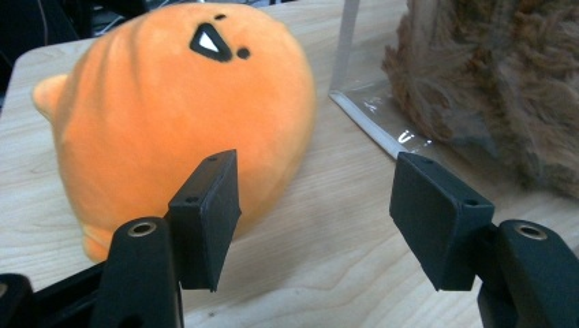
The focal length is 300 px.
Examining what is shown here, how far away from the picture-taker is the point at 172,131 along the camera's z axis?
4.75 inches

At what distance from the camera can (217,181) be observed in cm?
8.0

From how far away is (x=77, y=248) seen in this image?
0.604 feet

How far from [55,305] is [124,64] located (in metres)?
0.10

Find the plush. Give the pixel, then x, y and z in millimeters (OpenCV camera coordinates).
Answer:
(164,103), at (-51, -25, 122)

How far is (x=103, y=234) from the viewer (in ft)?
0.41

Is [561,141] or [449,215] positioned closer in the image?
[449,215]

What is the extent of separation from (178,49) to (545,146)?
0.19 metres

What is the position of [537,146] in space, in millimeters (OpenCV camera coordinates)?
(136, -10, 161)

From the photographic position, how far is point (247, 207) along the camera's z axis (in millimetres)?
136

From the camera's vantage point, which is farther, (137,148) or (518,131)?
(518,131)

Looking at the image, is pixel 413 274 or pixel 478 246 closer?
pixel 478 246

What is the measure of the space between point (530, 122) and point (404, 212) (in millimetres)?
115

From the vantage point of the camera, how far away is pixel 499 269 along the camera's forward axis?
6.4cm

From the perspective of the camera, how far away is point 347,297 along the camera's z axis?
0.17 meters

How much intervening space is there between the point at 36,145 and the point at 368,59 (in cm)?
31.3

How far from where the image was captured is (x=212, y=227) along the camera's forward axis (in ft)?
0.24

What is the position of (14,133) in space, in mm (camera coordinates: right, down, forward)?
(-231, -26, 248)
